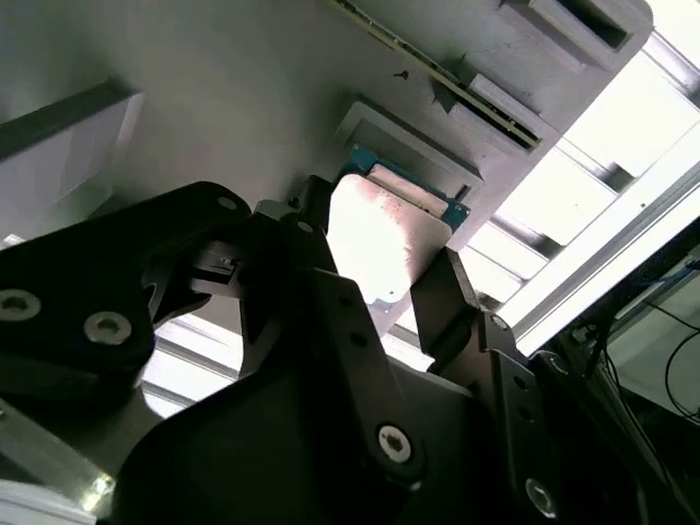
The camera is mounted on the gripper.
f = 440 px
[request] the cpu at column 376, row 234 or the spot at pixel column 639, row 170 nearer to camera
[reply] The cpu at column 376, row 234 is nearer.
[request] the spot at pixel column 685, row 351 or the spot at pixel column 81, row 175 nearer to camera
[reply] The spot at pixel column 81, row 175 is nearer.
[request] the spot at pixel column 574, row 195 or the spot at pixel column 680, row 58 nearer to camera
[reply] The spot at pixel column 680, row 58 is nearer.
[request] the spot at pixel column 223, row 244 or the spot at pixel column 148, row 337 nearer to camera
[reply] The spot at pixel column 148, row 337 is nearer.
